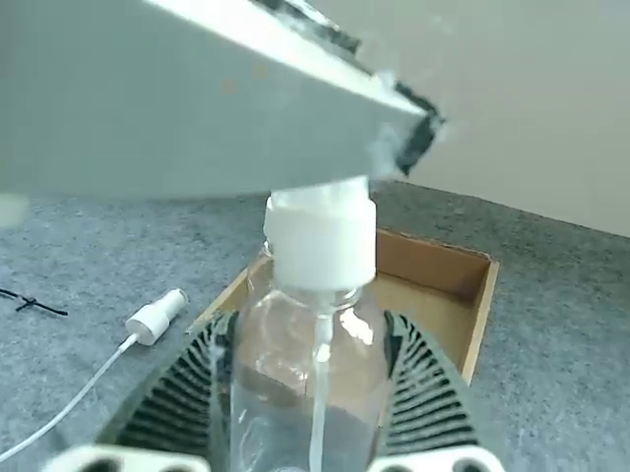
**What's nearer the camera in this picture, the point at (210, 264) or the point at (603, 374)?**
The point at (603, 374)

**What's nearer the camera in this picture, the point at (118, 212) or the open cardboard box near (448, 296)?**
The open cardboard box near (448, 296)

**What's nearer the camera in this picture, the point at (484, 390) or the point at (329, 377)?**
The point at (329, 377)

